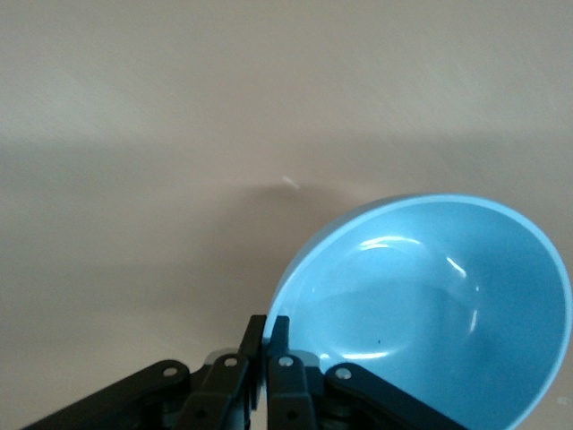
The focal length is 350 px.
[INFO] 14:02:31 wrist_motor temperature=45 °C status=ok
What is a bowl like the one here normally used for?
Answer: Holding food
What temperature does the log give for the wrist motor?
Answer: The log gives the wrist motor temperature as 45 °C.
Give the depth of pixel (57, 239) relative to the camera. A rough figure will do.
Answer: Around 9 inches
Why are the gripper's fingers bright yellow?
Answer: They aren't yellow; they're black.
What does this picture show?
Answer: A black gripper is holding the rim of a shiny light blue bowl over a plain, pale surface.
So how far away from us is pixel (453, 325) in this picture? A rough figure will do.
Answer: Around 7 inches
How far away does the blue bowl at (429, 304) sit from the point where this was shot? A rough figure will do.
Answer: Around 7 inches
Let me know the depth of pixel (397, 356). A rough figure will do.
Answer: Around 7 inches
